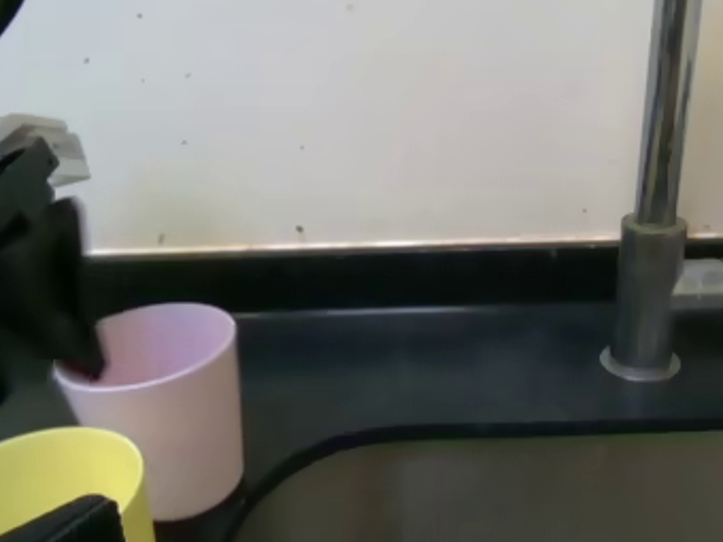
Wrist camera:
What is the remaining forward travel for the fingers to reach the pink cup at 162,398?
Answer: around 13.4 cm
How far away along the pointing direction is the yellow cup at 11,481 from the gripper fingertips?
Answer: around 9.1 cm
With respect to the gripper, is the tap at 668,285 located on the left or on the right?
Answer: right
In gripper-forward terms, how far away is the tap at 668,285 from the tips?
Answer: around 24.1 cm
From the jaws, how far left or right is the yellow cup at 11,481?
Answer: left by 16.6 cm
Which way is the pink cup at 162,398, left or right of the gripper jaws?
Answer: left
